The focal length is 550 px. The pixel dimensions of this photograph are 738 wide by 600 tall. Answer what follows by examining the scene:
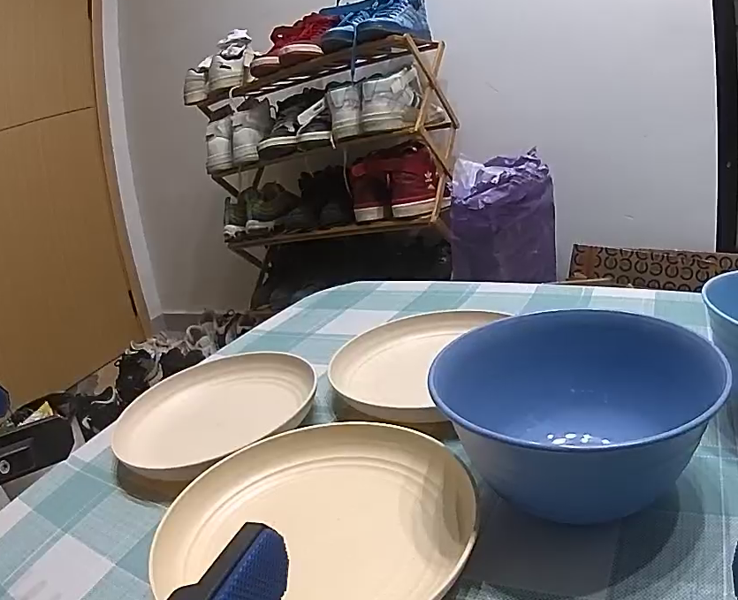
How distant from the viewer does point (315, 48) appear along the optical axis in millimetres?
1197

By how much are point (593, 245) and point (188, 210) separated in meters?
1.52

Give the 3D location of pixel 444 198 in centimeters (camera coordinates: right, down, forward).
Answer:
(17.3, -24.6, 128.9)

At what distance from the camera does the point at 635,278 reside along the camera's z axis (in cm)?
118.9

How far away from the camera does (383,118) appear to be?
1170 millimetres

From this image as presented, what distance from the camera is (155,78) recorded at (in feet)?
6.34

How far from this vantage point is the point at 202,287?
85.29 inches

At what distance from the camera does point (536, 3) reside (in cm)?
115.4

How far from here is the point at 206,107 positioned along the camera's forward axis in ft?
4.86

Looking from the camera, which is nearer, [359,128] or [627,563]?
[627,563]

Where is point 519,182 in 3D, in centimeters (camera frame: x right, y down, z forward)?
(28.7, -23.8, 103.3)

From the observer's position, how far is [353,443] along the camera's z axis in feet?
1.20

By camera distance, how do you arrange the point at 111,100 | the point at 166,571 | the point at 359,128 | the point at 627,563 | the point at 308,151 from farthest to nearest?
1. the point at 111,100
2. the point at 308,151
3. the point at 359,128
4. the point at 166,571
5. the point at 627,563

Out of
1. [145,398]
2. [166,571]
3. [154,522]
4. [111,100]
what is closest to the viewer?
[166,571]

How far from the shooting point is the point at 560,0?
111.9 cm

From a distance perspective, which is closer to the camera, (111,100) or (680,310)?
(680,310)

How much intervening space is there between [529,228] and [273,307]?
0.74m

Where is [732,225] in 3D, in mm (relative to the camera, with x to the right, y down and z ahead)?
(1262, -311, 1611)

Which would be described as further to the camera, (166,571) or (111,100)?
(111,100)

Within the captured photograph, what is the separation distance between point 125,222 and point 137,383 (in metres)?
0.90

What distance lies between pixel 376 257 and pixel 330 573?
124.7cm

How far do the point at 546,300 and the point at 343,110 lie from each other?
2.567 feet

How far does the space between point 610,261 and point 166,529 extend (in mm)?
1193
